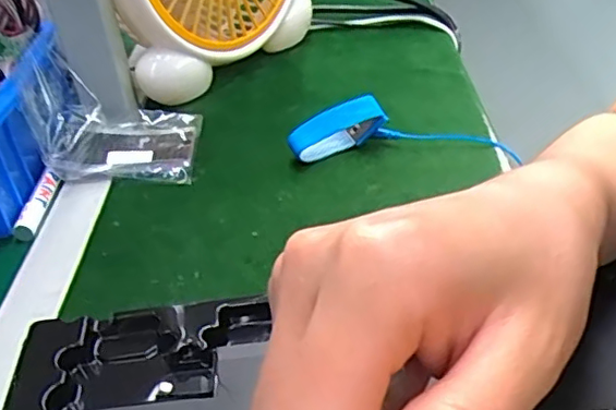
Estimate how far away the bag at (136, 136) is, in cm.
48.6
